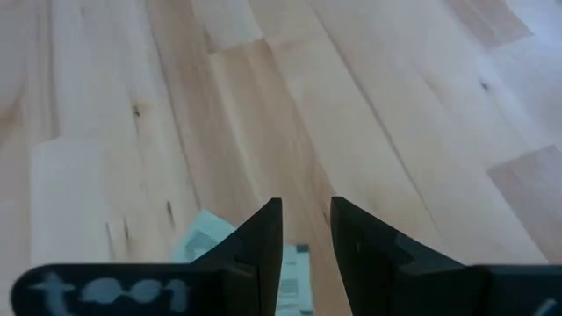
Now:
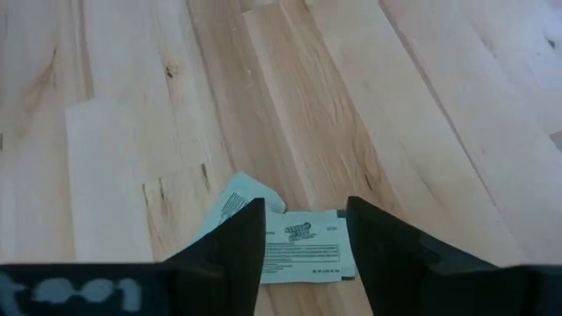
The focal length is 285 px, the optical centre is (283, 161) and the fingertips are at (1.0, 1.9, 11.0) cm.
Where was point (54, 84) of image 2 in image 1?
[20, 122]
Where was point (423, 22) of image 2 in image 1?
[375, 65]
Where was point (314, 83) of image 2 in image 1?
[276, 123]
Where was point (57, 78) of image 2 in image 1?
[23, 116]
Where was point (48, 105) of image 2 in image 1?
[13, 143]
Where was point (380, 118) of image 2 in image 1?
[336, 154]
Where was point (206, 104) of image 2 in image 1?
[173, 142]
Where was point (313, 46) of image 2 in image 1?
[275, 89]
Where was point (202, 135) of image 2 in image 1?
[168, 173]
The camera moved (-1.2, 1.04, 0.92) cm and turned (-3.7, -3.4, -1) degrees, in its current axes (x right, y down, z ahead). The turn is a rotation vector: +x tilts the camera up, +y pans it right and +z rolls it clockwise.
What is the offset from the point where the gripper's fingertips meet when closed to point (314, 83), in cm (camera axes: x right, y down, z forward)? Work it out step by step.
Same point in image 1: (276, 123)
Lens distortion: small
With the camera's turn undone = (276, 123) rotated by (3.7, 3.4, 1) degrees = (294, 104)
Disparity in y = 104 − 83 = 21 px
Pixels from centre = 104 − 161 = -57 px
Depth = (focal length × move down − pixels from centre × move ahead) ÷ disparity = (285 × 1.04 − (-57) × 0.92) ÷ 21 = (296.4 − (-52.44)) ÷ 21 = 348.84 ÷ 21 = 16.6 cm
Right of the camera = (x − centre x) × depth ÷ focal length = (314 − 283) × 16.6 ÷ 285 = 1.8 cm
Down from the camera = (y − centre y) × depth ÷ focal length = (83 − 161) × 16.6 ÷ 285 = -4.5 cm
From the fingertips = (right, down, depth) − fingertips = (1.8, -4.5, 16.6) − (1.0, 1.9, 11.0) = (0.8, -6.4, 5.6) cm
If I closed now, would that point be between the fingertips? no
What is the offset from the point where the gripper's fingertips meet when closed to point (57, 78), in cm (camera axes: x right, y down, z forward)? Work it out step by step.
Same point in image 1: (23, 116)
Lens distortion: small, but the shift is too small to rely on once the turn is undone
Depth by eye ≈ 19.3 cm
Right of the camera ≈ -15.5 cm
Down from the camera ≈ -5.7 cm
From the fingertips = (right, down, depth) − fingertips = (-15.5, -5.7, 19.3) − (1.0, 1.9, 11.0) = (-16.5, -7.6, 8.3) cm
If I closed now, would that point be between the fingertips? no
